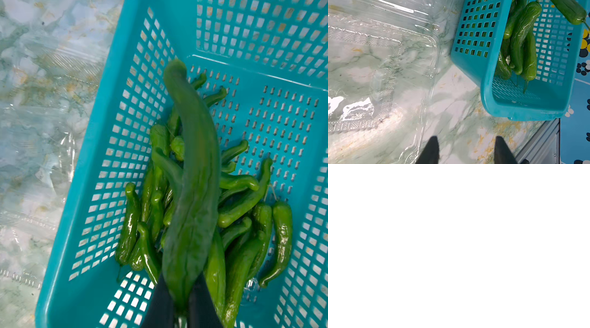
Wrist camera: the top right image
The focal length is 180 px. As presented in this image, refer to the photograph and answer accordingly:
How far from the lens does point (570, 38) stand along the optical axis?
0.346 metres

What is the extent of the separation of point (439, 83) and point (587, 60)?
44.9cm

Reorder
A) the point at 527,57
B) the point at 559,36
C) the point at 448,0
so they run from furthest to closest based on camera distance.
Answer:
1. the point at 559,36
2. the point at 527,57
3. the point at 448,0

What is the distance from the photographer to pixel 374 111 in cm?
21.3

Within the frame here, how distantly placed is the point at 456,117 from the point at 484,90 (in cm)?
13.7

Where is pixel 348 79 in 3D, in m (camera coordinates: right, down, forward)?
(-0.110, -0.004, 0.186)

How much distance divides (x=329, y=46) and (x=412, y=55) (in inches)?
3.33

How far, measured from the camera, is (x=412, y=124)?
251mm

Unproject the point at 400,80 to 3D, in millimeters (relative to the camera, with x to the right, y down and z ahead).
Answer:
(-70, -3, 223)

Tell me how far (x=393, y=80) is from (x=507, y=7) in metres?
0.149

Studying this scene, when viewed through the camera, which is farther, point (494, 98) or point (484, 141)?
point (484, 141)

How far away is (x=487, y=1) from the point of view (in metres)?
0.200

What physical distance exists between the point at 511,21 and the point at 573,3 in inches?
3.08

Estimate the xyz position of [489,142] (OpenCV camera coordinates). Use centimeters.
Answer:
(6.2, 10.5, 38.3)

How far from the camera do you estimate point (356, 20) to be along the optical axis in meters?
0.174

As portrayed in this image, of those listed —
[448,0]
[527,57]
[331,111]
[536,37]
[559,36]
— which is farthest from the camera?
[536,37]

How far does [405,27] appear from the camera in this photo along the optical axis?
20.9cm

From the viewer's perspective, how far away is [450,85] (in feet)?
0.912

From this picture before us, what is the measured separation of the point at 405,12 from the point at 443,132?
0.173 metres

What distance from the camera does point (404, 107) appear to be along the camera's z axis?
0.236 metres

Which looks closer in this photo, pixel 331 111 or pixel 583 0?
pixel 331 111

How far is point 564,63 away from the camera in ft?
1.131
